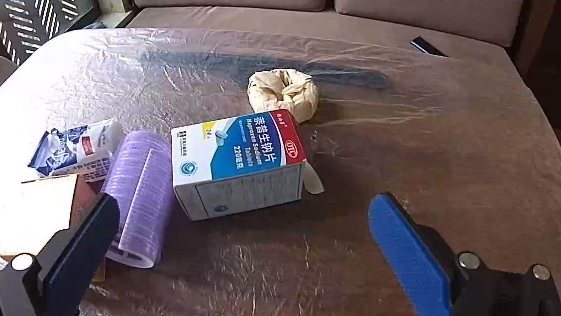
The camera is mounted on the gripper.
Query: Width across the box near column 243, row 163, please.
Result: 7.6 centimeters
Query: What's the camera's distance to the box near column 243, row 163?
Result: 17.1 centimeters
